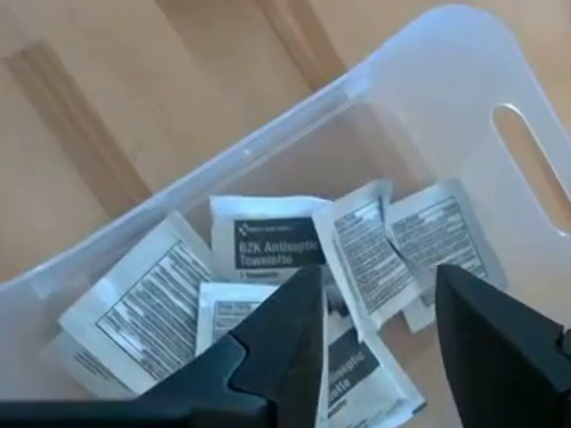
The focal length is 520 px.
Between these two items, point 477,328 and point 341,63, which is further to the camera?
point 341,63

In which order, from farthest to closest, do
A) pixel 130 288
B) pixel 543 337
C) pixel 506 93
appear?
pixel 130 288
pixel 506 93
pixel 543 337

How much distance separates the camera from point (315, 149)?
0.230 meters

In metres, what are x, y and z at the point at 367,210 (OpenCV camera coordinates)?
(0.034, -0.002, 0.214)

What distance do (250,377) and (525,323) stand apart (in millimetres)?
42

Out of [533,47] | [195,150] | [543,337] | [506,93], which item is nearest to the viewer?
[543,337]

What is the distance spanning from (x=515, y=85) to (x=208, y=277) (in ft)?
0.429

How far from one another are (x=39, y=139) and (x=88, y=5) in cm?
5.7

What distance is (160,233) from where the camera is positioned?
0.204 metres

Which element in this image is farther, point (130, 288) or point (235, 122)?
point (235, 122)

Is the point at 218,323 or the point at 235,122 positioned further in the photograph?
the point at 235,122

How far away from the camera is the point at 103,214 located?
0.708 ft

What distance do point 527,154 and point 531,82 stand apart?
0.095 metres

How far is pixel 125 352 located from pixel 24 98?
0.105 m

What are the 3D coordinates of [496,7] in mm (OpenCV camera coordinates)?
(104, -102, 245)

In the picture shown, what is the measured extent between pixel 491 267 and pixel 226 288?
0.123 meters

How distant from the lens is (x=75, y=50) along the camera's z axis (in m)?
0.214

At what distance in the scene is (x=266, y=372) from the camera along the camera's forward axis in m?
0.065

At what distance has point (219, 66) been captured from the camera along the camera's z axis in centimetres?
22.3

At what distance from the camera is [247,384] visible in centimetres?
6.2

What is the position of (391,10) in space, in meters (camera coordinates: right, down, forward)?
(0.049, -0.094, 0.236)

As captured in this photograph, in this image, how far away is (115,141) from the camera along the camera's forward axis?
8.53 inches

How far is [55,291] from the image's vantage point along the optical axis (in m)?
0.212
